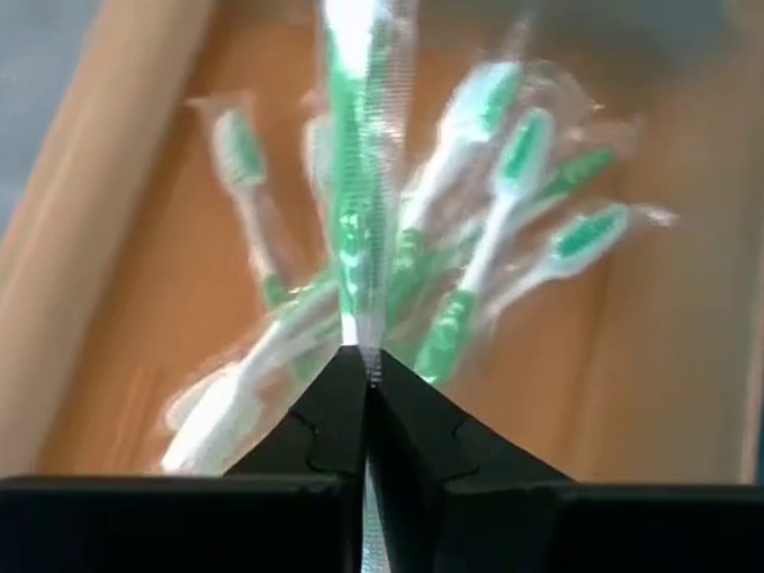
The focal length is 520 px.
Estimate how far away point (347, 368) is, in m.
0.094
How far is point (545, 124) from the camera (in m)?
0.167
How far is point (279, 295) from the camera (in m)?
0.179
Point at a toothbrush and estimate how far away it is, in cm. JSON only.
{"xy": [592, 233], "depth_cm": 17.1}
